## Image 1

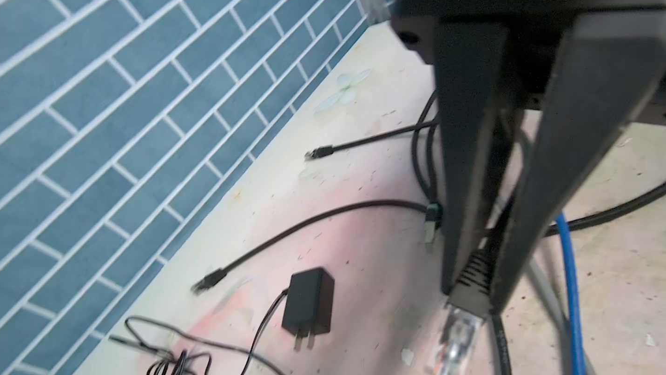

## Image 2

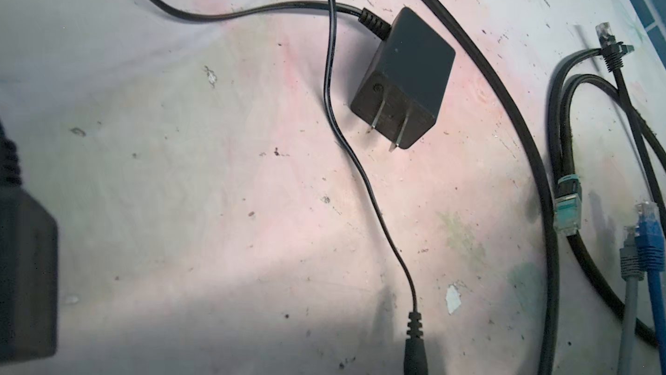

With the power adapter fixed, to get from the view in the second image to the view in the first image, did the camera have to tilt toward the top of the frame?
yes

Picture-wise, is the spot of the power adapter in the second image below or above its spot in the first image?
above

